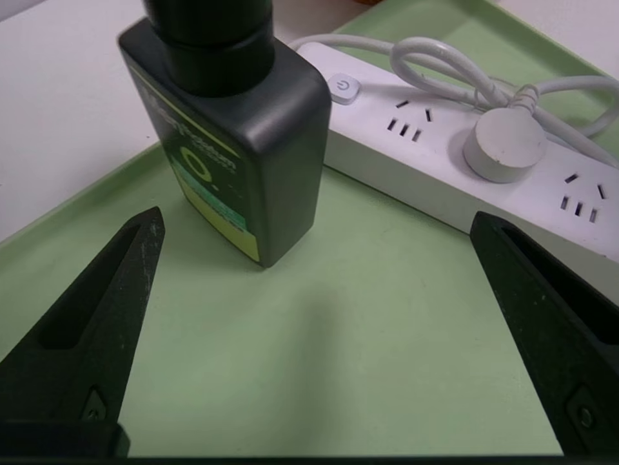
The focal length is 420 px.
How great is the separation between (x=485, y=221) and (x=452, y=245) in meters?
0.099

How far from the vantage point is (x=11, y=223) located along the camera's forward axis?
205 mm

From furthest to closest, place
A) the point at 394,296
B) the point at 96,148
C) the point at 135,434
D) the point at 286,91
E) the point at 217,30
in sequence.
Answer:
the point at 96,148, the point at 394,296, the point at 135,434, the point at 286,91, the point at 217,30

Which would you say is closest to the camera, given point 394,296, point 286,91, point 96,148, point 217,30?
point 217,30

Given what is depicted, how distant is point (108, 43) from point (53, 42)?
0.036 metres

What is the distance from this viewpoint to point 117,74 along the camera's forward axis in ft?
0.831

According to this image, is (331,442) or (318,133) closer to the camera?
(318,133)

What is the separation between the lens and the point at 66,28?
0.270 m

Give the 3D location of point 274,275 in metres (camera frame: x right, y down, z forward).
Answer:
(-0.017, 0.021, 0.200)

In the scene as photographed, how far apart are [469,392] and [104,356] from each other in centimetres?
15.8

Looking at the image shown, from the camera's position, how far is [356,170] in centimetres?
21.5

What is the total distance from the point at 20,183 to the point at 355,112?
0.600 feet

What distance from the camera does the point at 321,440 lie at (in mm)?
171

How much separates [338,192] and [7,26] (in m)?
0.254

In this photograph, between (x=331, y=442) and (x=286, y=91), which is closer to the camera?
(x=286, y=91)

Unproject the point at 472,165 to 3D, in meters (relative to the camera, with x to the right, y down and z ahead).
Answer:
(0.073, -0.030, 0.190)

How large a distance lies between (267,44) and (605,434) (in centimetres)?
11.0

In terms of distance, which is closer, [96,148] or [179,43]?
[179,43]

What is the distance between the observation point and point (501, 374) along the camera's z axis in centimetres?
18.7

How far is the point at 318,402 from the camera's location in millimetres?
177

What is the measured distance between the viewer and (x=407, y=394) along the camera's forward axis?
181 millimetres

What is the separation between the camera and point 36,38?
0.264m

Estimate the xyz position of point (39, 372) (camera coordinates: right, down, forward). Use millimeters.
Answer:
(-45, 23, 65)
